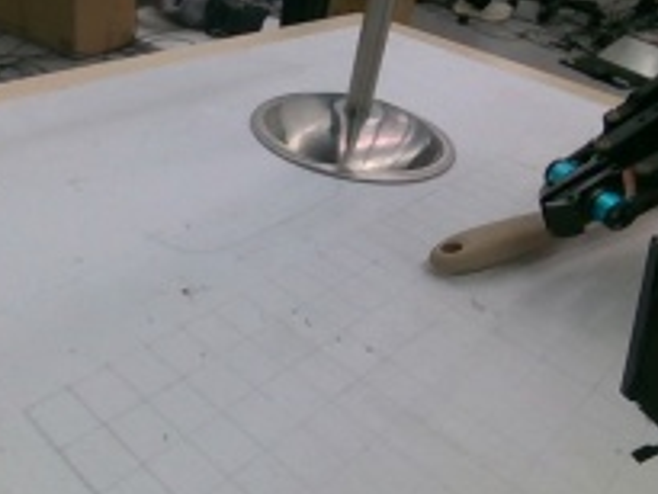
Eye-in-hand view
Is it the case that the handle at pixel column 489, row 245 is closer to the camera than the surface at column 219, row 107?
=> Yes
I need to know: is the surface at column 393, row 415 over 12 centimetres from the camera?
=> Yes
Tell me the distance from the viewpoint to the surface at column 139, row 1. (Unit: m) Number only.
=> 2.640
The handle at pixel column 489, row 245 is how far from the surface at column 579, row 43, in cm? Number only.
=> 342.7
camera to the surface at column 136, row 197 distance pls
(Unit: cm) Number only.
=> 39.5
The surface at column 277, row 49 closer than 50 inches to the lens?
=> Yes
